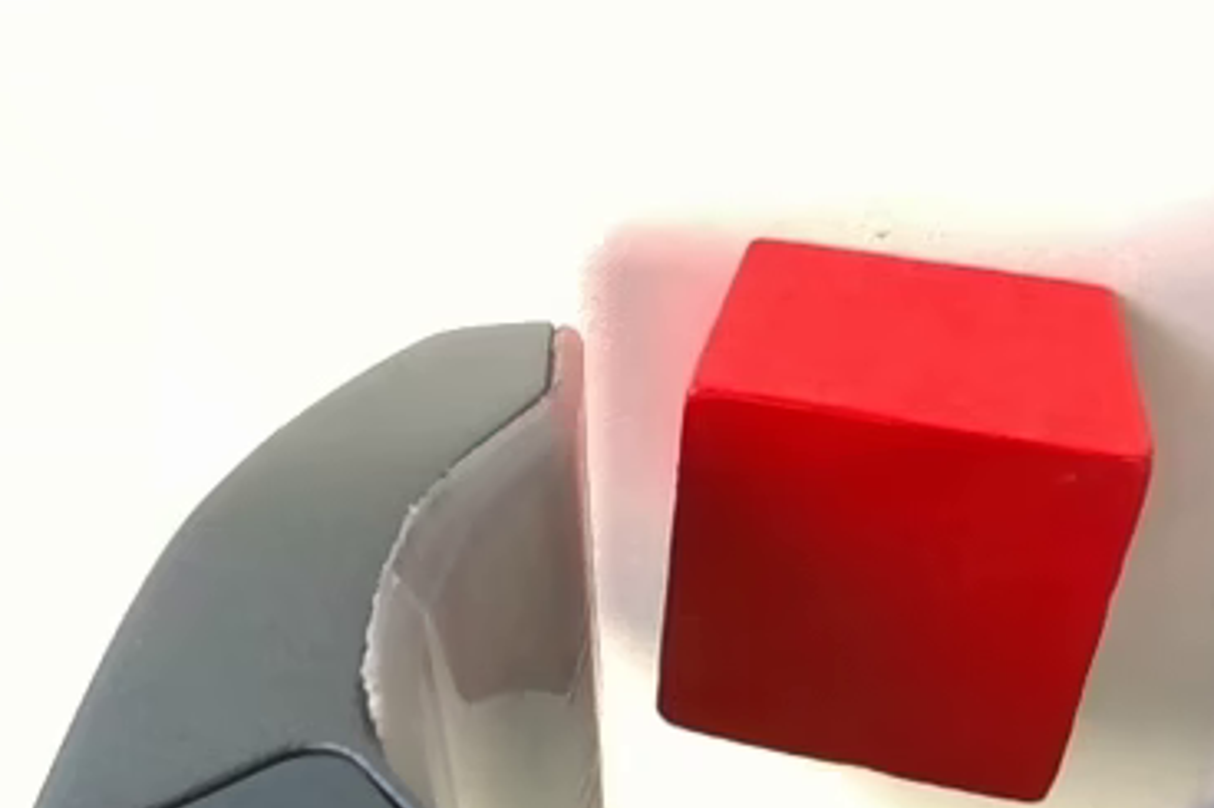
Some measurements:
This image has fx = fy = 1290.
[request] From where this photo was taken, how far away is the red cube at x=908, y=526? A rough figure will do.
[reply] 12 cm
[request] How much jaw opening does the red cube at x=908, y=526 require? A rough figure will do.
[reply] 4 cm
